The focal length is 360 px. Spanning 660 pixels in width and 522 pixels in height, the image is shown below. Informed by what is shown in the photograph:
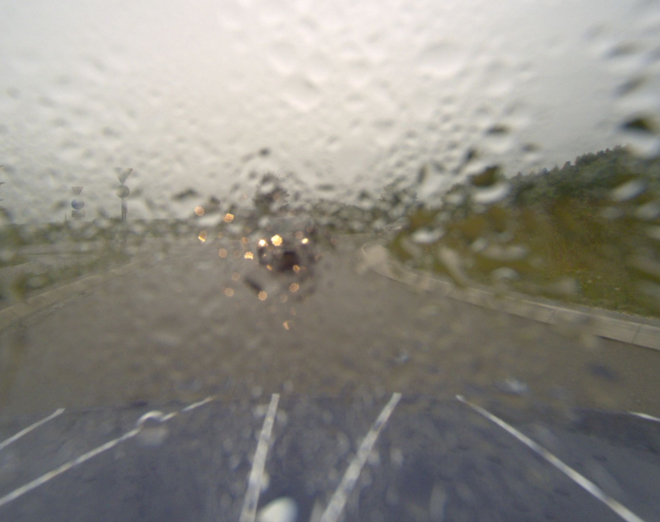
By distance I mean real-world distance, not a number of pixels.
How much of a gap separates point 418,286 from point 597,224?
214 inches

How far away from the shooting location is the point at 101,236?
30.9 m

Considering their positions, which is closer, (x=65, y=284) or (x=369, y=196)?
(x=65, y=284)

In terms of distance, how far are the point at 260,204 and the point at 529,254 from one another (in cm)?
2680

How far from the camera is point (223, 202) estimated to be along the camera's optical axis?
28.4 metres

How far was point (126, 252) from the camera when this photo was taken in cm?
1229

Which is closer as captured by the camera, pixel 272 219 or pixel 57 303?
pixel 57 303

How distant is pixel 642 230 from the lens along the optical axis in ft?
28.6

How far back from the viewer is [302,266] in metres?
10.9

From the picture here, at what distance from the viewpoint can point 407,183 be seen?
37.2 meters

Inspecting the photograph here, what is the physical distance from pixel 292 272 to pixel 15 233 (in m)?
32.0

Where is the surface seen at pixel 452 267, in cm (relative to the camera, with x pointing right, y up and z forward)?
(280, -11, 914)

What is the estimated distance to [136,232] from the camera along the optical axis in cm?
3333

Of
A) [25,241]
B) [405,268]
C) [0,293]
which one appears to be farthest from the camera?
[25,241]

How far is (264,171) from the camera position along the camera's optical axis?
32698mm

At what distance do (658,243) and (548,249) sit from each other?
1.79 m

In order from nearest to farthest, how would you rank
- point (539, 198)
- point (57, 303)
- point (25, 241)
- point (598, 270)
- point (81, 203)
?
point (57, 303), point (598, 270), point (539, 198), point (81, 203), point (25, 241)

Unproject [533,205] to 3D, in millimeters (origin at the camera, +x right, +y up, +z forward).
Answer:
(7568, 2227, 14881)

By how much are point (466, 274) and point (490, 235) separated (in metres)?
4.06

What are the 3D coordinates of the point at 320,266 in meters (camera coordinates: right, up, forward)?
(-0.37, -0.13, 11.03)

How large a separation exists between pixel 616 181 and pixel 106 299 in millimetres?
99902

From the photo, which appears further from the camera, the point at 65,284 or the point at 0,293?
the point at 65,284

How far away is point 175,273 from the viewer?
1006 centimetres
